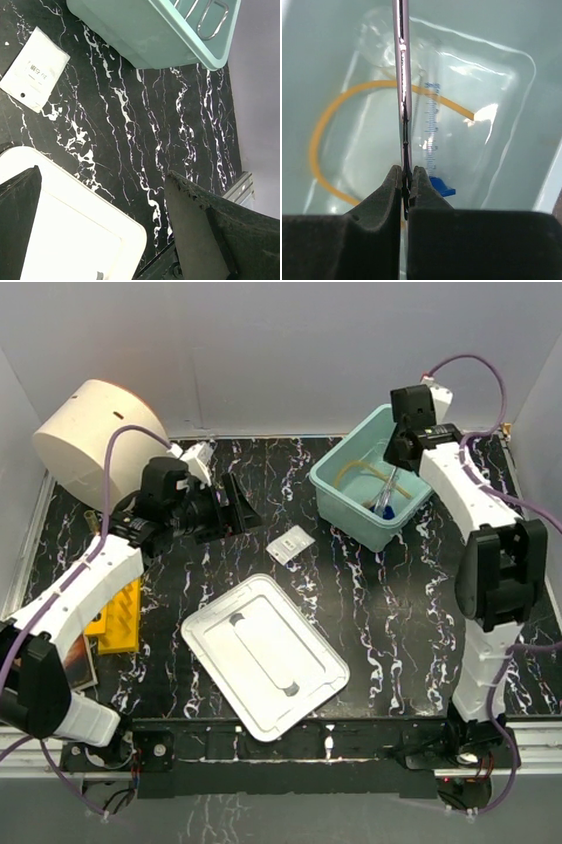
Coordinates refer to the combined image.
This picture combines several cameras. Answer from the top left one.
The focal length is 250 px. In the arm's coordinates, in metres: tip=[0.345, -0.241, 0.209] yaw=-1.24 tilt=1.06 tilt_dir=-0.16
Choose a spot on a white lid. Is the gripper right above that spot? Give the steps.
White lid: at (66, 233)
Going straight down, the gripper lands at: (1, 157)
Offset right in the picture ≈ 0.090 m
Offset up in the picture ≈ -0.110 m
Picture right, in the arm's axes = (cos(yaw), sin(yaw)) = (cos(-1.24), sin(-1.24)) = (0.325, -0.946)
Picture up, in the arm's axes = (-sin(yaw), cos(yaw)) = (0.946, 0.325)
Move = offset right * picture right + offset up * picture up = 0.090 * (0.325, -0.946) + (-0.110) * (0.946, 0.325) = (-0.075, -0.121) m
New position = tip + move = (0.345, -0.241) + (-0.075, -0.121) = (0.270, -0.362) m
Length of the move = sqrt((-0.075)^2 + (-0.121)^2) = 0.142 m
Lined up (within 0.02 m)? 0.142 >= 0.02, so no
